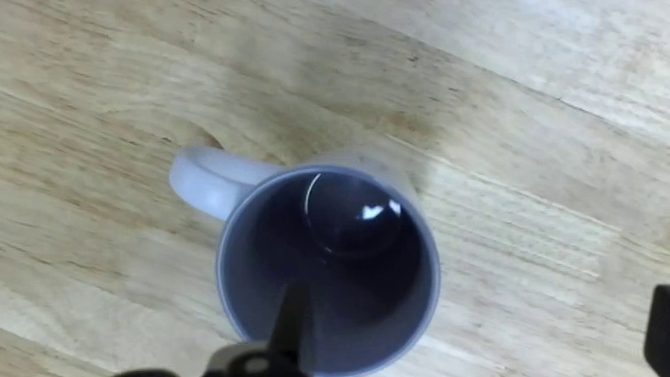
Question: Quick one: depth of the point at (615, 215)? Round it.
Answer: ~34 cm

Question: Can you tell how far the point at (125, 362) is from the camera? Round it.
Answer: ~39 cm

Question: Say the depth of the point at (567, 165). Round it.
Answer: ~34 cm

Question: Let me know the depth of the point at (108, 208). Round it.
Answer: ~37 cm

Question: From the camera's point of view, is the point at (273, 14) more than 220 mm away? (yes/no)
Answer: yes

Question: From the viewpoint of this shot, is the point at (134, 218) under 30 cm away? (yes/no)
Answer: no

